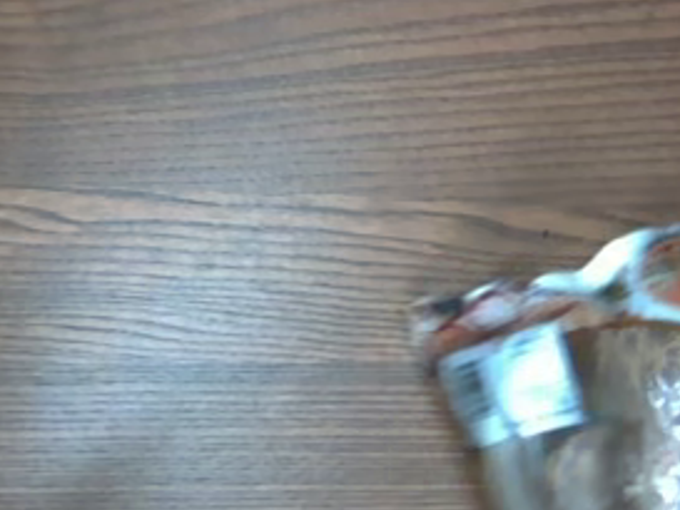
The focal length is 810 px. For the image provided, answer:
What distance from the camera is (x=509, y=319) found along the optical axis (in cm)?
37.3

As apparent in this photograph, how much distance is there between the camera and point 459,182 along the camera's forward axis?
0.388 meters

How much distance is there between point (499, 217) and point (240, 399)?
148 millimetres

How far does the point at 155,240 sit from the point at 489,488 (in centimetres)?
18.2

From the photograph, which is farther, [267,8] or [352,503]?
[267,8]

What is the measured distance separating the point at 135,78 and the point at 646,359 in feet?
0.792

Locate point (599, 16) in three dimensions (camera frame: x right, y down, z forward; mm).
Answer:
(123, -116, 433)

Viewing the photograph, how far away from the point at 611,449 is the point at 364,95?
183 mm

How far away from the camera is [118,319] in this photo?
12.58 inches

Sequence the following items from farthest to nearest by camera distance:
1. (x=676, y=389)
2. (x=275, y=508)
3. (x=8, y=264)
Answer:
(x=676, y=389) → (x=275, y=508) → (x=8, y=264)

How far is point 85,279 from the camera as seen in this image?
0.317m

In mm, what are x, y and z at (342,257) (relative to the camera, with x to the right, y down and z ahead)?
(0, 1, 361)

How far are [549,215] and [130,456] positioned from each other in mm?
223

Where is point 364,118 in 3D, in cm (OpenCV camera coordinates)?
(0.9, -6.1, 37.6)

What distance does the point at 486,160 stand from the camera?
39.6cm

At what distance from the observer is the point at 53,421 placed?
0.303 metres

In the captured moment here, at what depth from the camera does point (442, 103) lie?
0.392 m

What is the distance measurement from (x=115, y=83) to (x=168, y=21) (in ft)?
0.123

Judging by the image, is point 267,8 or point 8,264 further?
point 267,8

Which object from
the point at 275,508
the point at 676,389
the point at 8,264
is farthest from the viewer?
the point at 676,389

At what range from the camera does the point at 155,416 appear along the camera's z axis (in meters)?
0.319

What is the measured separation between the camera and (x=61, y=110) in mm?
325

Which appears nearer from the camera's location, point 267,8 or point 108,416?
point 108,416
